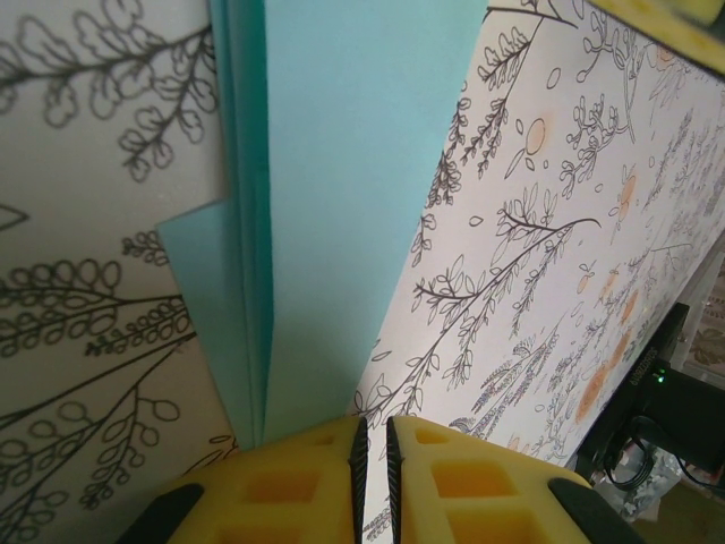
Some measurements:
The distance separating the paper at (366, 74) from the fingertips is 7 centimetres.
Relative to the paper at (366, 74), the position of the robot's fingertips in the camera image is lower.
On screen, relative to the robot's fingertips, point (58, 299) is higher.
